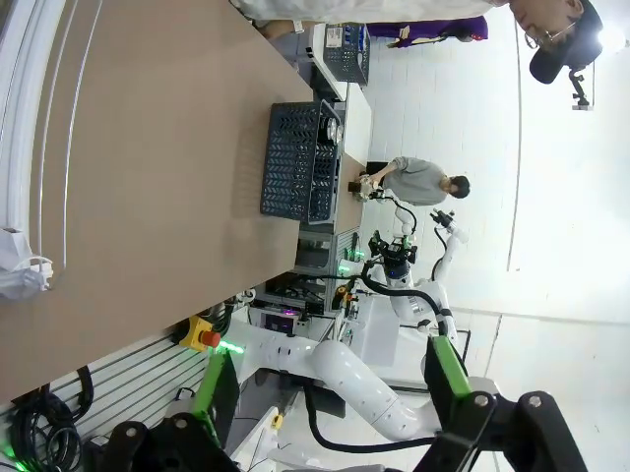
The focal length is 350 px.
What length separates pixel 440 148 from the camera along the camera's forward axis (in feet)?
13.335

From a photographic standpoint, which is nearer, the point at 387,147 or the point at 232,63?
the point at 232,63

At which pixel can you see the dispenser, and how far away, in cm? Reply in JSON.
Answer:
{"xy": [25, 148], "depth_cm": 25.3}

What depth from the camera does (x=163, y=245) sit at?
0.520 m

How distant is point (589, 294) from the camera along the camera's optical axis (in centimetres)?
360.0

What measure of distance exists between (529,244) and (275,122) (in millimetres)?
3993

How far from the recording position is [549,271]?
3755mm

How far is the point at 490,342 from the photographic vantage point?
13.060 ft

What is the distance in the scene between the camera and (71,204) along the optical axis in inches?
13.19

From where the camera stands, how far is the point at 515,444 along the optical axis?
0.091 meters

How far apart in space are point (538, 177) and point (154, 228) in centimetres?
448.5

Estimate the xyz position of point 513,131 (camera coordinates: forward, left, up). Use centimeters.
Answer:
(382.5, -238.4, 153.8)

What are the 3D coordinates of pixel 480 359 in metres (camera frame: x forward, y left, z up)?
(4.017, -1.980, -1.312)

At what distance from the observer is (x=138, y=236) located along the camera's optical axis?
460mm

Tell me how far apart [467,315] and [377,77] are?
3223mm

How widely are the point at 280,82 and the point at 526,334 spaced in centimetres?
424.8

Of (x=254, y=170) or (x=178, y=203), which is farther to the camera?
(x=254, y=170)

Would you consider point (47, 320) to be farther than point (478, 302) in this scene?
No
